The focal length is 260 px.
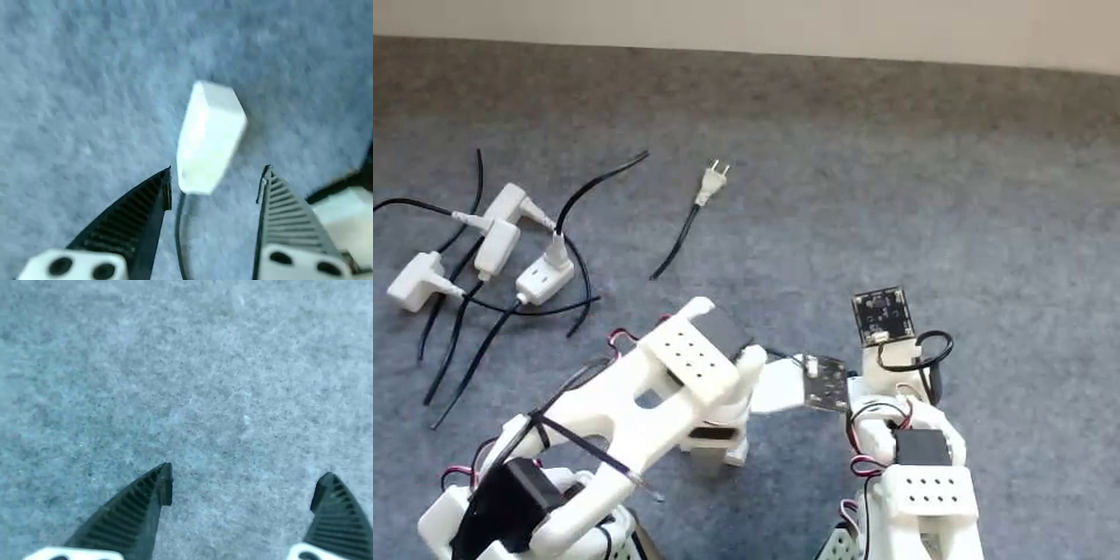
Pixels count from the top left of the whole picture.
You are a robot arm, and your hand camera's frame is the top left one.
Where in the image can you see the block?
(209, 136)

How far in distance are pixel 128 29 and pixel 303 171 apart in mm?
130

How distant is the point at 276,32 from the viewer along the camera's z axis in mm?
123

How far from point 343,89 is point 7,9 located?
163 millimetres

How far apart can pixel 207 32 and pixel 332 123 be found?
3.48 inches

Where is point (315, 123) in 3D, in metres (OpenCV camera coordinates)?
(0.073, -0.009, 0.149)

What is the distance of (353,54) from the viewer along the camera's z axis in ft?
0.43

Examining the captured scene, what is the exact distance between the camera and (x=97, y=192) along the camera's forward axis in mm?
160

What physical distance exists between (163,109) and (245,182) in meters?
0.07

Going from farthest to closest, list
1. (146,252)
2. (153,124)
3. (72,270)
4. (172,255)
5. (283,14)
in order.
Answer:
(172,255) > (153,124) > (283,14) > (146,252) > (72,270)

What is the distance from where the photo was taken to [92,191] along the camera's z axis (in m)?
0.16

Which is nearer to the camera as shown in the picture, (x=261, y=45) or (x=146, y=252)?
(x=146, y=252)

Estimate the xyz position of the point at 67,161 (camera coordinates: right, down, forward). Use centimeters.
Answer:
(-6.6, 1.2, 14.8)

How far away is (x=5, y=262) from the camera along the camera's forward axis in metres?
0.18

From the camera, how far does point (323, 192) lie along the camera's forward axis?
0.17m

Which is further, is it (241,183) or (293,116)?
(241,183)

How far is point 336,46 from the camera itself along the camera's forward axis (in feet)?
0.42

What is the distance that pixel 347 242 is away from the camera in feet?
0.58
